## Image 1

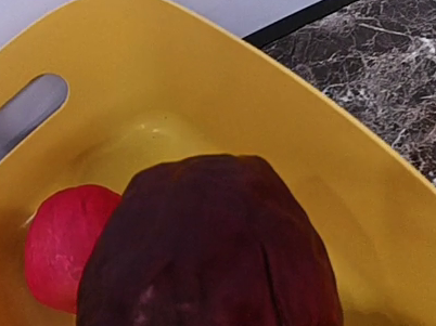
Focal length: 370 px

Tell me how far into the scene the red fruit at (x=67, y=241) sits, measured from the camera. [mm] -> 172 millimetres from the camera.
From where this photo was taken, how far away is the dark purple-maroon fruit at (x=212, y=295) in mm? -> It's roughly 66 millimetres from the lens.
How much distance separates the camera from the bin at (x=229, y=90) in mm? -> Approximately 177 millimetres.
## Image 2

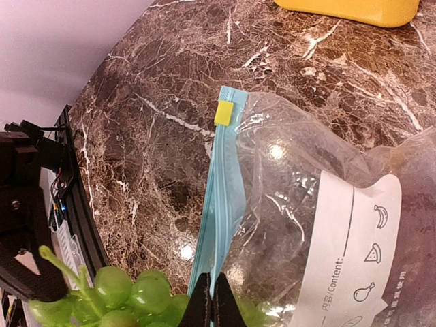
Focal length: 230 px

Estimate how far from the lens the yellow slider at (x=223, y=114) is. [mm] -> The camera is 135 millimetres from the yellow slider at (x=223, y=114).
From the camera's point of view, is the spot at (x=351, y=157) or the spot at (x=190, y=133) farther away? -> I think the spot at (x=190, y=133).
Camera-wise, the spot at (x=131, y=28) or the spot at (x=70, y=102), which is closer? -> The nearer one is the spot at (x=131, y=28).
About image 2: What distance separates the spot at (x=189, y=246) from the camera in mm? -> The spot at (x=189, y=246) sits about 218 millimetres away.
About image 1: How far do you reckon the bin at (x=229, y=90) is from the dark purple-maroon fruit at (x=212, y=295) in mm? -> Straight line: 126 millimetres.
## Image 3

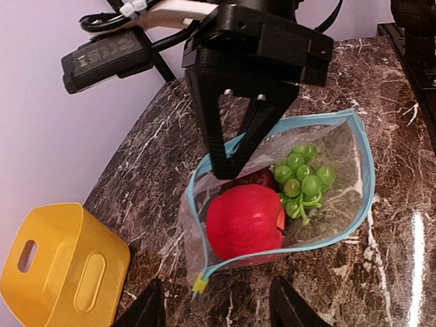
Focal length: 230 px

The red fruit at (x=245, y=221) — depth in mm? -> That's 175 millimetres.
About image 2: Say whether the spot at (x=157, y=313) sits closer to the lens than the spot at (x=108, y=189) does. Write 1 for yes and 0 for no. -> 1
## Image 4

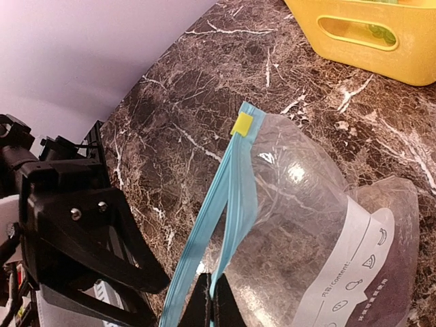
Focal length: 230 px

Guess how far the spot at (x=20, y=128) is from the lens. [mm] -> Roughly 185 millimetres from the viewpoint.
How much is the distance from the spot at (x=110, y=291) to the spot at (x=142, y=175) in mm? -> I'd say 208 millimetres.
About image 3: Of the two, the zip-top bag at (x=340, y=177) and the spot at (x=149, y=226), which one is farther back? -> Looks like the spot at (x=149, y=226).
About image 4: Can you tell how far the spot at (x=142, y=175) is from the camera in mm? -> Somewhere near 391 millimetres.
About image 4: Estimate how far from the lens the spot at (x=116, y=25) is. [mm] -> 485 millimetres, roughly.
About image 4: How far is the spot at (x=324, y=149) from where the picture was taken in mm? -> It's 227 millimetres away.
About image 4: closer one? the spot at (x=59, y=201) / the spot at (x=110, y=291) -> The spot at (x=59, y=201), by the look of it.
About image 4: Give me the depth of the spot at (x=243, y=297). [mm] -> That's 211 millimetres.
